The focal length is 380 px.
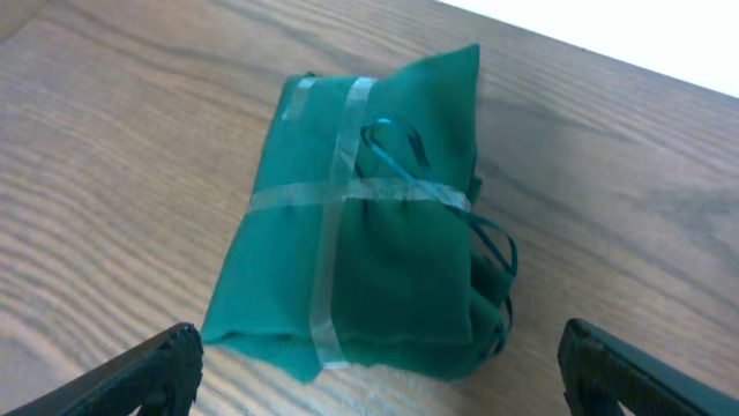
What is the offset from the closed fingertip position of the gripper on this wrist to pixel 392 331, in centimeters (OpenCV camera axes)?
(1.0, 2.0, 6.8)

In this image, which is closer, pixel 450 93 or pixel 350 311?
pixel 350 311

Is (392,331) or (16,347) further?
(16,347)

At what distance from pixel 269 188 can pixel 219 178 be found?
63mm

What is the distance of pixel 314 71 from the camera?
27.8 centimetres

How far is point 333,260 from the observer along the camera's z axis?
180 millimetres

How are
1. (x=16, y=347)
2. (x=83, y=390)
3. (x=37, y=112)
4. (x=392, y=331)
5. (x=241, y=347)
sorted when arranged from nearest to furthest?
(x=83, y=390), (x=392, y=331), (x=241, y=347), (x=16, y=347), (x=37, y=112)

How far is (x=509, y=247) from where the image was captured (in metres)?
0.221

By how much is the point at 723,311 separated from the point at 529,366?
111 millimetres

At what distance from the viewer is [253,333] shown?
0.598 feet

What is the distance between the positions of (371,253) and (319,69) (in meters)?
0.165

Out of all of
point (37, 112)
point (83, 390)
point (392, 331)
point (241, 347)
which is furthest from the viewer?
point (37, 112)

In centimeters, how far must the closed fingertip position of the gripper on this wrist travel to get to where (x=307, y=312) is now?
8.6

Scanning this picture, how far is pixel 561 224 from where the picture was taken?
8.82 inches

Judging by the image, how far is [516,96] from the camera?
259mm

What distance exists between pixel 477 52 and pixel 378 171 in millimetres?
86

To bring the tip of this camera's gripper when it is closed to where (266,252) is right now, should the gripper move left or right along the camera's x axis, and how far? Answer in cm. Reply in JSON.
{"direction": "left", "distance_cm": 5.3}

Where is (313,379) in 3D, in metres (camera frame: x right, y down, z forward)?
(-0.029, 0.085, 0.187)

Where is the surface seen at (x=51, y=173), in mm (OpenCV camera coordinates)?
(-225, -24, 259)

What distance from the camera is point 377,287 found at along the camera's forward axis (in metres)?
0.170

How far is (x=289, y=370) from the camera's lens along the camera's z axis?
186 mm

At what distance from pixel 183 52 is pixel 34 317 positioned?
0.208 m

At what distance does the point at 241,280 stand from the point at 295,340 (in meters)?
0.041

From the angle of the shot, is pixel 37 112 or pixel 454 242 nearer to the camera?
pixel 454 242

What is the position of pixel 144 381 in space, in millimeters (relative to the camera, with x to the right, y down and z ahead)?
(-46, 35, 75)

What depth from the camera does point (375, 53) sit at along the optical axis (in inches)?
11.03

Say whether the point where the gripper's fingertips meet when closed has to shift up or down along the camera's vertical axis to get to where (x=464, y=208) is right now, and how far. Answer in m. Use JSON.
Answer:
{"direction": "up", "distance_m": 0.034}
